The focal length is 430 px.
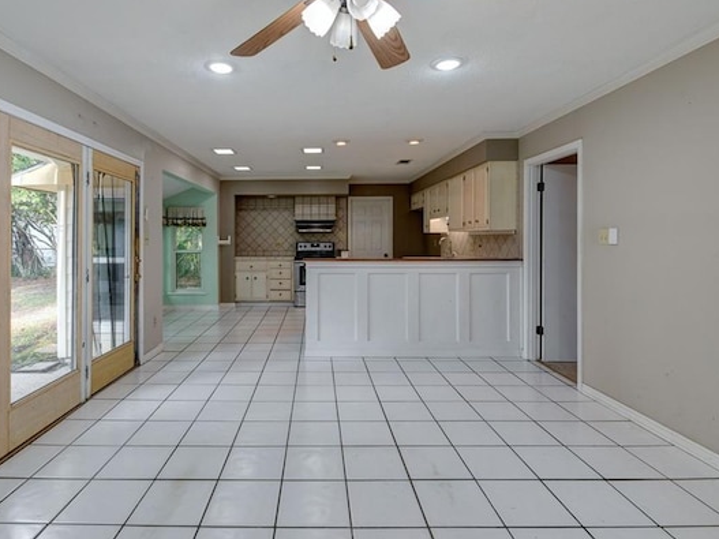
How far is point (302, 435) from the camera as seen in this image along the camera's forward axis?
2615 mm

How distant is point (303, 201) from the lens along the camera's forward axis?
8.22 metres

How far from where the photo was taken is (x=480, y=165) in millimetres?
4873

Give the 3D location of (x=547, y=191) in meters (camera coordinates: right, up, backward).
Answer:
(1.88, 0.78, -4.44)

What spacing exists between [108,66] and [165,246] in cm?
542

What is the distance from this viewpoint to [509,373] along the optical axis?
161 inches

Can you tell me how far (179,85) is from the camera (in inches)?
121

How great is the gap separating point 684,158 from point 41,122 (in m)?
3.87

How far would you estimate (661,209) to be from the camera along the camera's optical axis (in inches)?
110

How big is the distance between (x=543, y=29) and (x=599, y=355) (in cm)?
236

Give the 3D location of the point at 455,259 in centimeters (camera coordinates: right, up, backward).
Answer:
(101, 10, -465)

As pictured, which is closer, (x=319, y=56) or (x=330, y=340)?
(x=319, y=56)

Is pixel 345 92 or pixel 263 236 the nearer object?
pixel 345 92

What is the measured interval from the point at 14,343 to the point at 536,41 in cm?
353

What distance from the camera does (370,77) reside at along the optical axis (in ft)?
9.99

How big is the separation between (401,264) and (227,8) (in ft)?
9.93

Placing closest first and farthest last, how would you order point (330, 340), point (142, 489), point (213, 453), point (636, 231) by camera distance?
point (142, 489) → point (213, 453) → point (636, 231) → point (330, 340)

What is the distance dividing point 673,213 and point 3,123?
3.88m

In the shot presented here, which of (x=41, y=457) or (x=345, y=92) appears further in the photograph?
(x=345, y=92)

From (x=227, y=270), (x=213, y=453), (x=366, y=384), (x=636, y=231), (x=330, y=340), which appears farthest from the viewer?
(x=227, y=270)

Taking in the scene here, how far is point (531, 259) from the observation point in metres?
4.51

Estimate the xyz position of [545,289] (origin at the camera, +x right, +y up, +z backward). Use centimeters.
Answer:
(187, -21, -448)

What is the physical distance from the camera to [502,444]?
2.59 m
